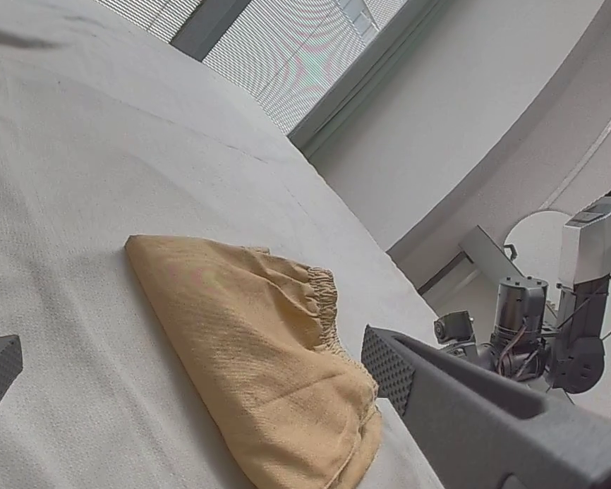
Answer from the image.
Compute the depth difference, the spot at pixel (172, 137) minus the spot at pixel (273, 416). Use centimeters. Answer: 27.8
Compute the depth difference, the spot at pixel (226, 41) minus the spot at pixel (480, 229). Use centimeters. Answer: -101.7
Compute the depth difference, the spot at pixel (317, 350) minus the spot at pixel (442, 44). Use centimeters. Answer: -158.7
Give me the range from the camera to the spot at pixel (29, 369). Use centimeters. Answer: 16.6
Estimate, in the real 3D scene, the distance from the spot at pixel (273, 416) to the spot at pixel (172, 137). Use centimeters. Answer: 44.0
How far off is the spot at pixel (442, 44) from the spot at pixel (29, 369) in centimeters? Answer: 240.1
